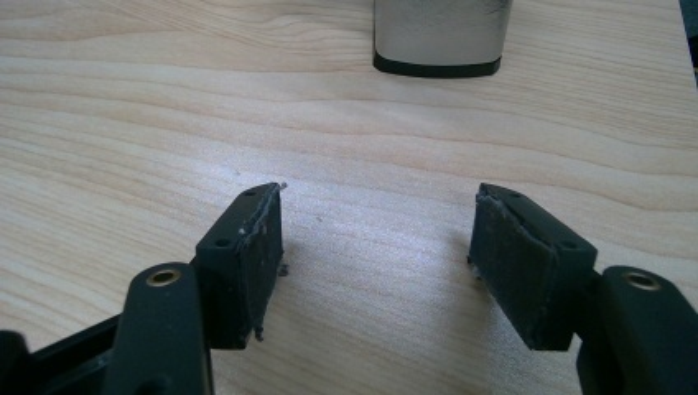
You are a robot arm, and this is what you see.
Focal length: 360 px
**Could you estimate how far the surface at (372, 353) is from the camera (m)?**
Approx. 0.097 m

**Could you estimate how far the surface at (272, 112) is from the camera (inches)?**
Approx. 5.4 in

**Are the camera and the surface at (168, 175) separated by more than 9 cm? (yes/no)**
Yes

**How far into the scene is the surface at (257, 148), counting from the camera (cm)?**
Approx. 13.0 cm

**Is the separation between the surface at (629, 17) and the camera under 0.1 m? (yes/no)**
No

